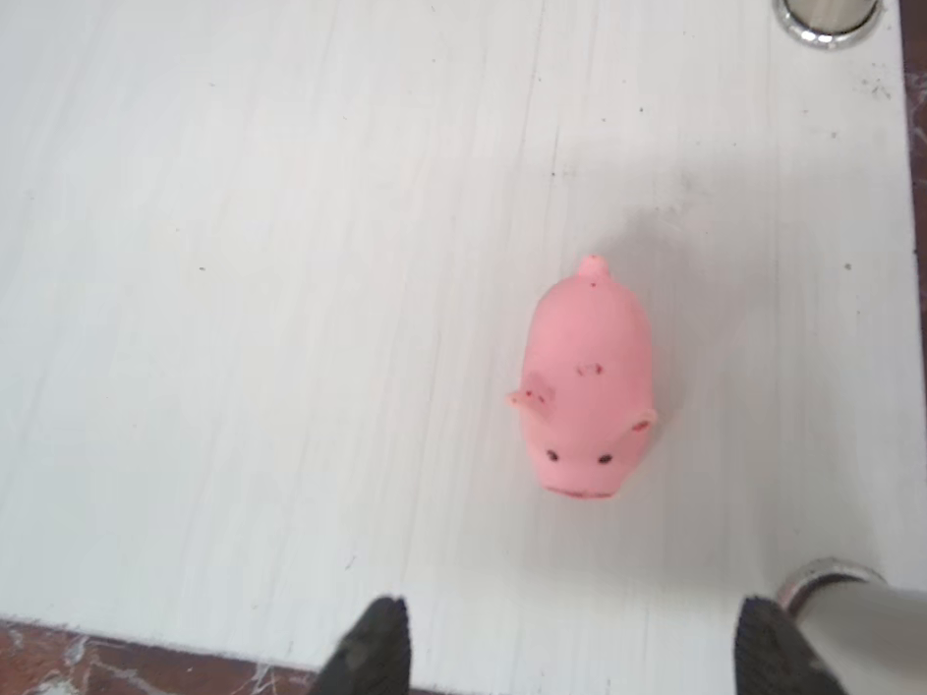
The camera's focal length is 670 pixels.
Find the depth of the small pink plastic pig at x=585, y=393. 0.145m.
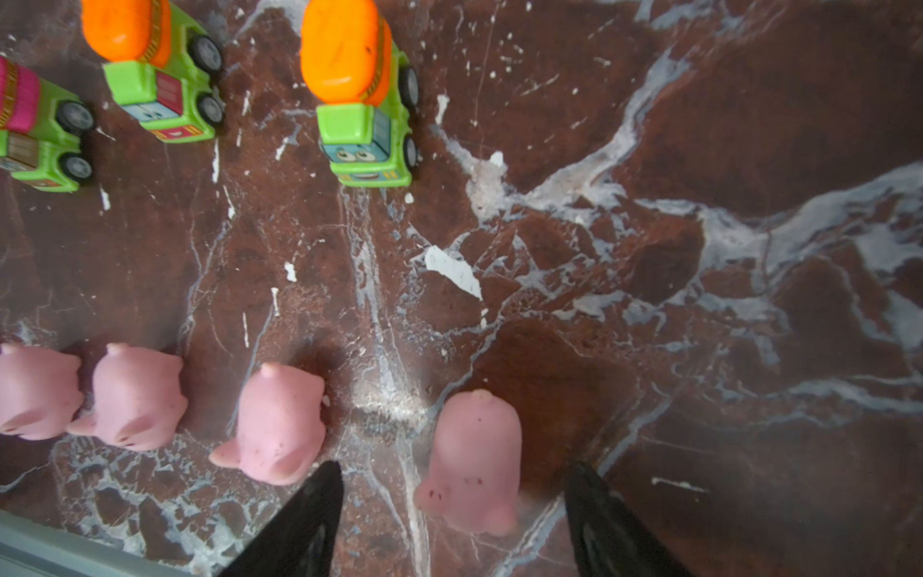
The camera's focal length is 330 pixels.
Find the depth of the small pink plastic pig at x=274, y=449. 0.122m.
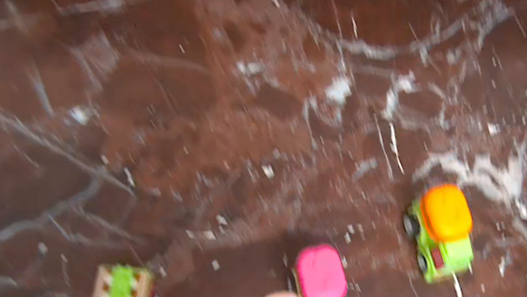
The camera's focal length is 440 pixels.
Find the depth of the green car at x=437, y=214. 0.259m.
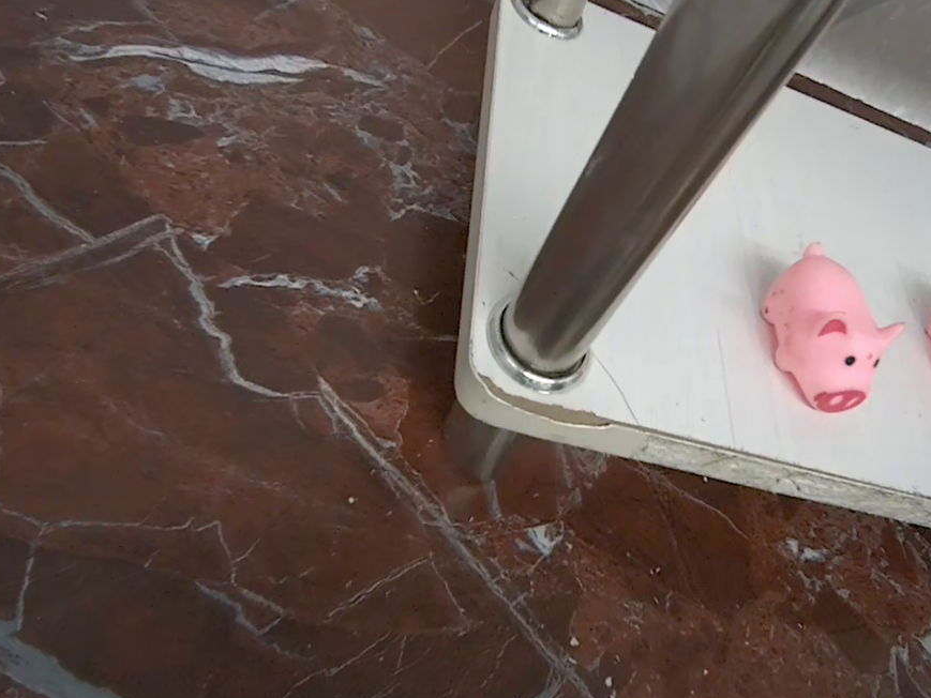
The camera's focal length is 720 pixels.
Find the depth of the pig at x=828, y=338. 0.221m.
